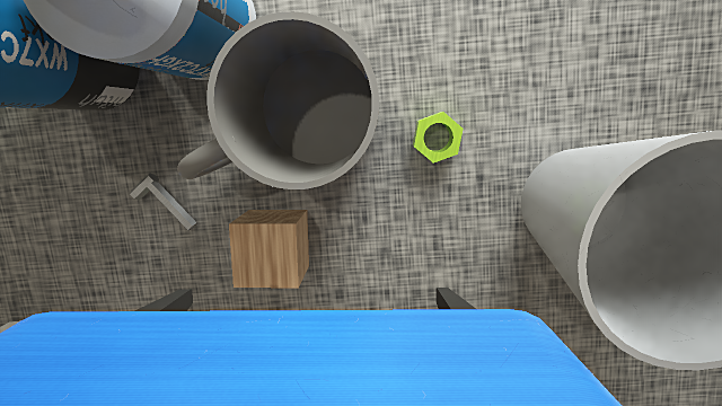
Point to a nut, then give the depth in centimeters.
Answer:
[452,137], 24.6 centimeters

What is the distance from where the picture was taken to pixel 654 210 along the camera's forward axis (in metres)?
0.23

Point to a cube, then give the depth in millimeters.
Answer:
(270,248), 237 millimeters

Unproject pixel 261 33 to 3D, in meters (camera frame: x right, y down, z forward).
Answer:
(-0.043, -0.073, 0.182)

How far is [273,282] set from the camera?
0.24 meters

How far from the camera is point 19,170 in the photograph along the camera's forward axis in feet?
0.90

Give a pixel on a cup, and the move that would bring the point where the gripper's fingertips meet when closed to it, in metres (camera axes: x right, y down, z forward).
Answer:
[639,241], offset (0.175, -0.014, 0.071)

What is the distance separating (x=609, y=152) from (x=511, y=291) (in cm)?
12.3

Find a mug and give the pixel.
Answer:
(288, 103)

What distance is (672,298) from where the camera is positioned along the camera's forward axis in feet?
0.66

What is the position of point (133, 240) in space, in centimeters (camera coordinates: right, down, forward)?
(-14.9, 2.5, 27.9)

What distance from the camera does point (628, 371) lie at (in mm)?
283

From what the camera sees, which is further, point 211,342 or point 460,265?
point 460,265

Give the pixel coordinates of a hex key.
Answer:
(164, 197)

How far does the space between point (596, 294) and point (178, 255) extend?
245mm

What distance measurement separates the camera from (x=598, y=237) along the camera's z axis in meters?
0.26

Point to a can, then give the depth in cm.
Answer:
[54, 69], 19.0 cm

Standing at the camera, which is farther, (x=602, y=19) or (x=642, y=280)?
(x=602, y=19)

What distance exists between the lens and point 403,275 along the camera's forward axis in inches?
10.87

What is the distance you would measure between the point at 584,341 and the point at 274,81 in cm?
25.8

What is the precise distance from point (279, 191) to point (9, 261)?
0.19m

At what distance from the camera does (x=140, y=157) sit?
0.880 feet

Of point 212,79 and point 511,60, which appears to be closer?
point 212,79
